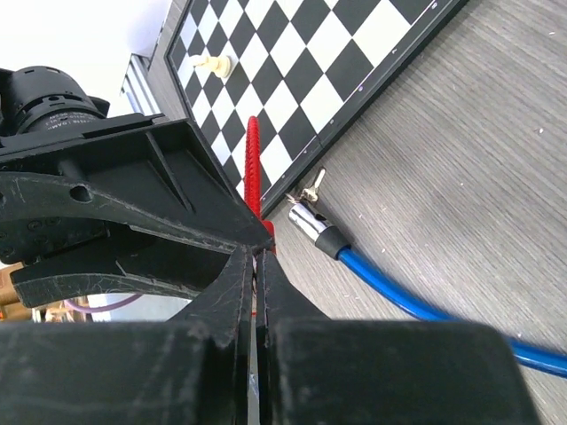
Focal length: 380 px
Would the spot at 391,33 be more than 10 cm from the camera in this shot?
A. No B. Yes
B. Yes

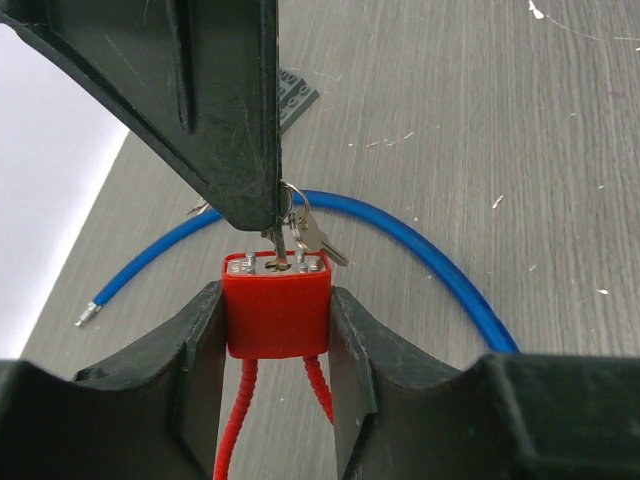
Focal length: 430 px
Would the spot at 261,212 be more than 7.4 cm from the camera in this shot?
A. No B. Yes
B. Yes

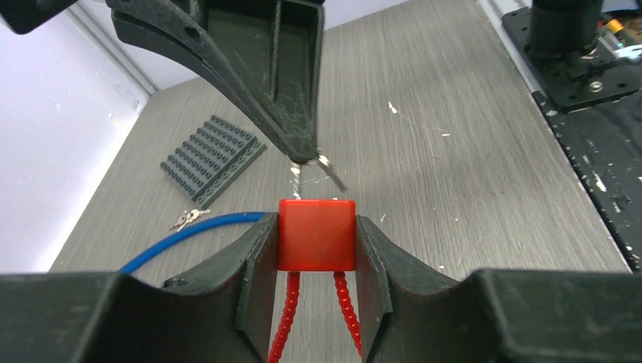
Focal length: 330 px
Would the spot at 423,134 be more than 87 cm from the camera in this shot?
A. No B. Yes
A. No

